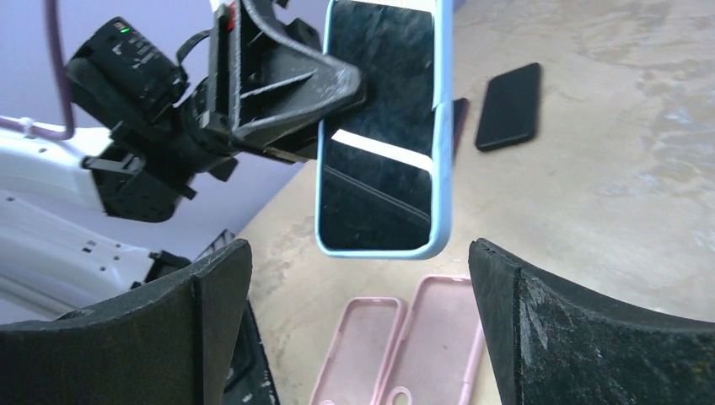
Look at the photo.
**Question:** how far from the bare black phone at pixel [508, 106] are the gripper tips right now
[1] 0.38 m
[2] 0.20 m
**Answer:** 1

